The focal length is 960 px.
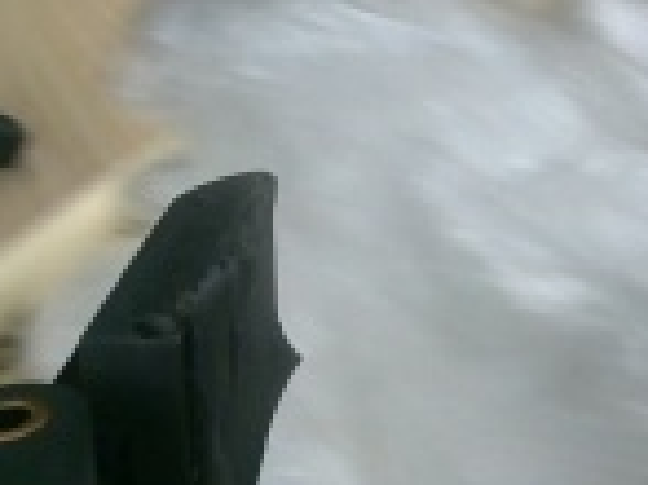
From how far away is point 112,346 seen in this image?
7.2 cm

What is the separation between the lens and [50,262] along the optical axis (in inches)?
7.46

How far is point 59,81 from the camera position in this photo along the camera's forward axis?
0.411 m

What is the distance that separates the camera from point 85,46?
418 millimetres

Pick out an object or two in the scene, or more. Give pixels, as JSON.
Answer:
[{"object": "plastic bag", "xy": [531, 306]}]

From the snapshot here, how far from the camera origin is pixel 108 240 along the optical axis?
0.194 m

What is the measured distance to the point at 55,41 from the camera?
42.2cm

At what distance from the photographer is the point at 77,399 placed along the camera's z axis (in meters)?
0.071
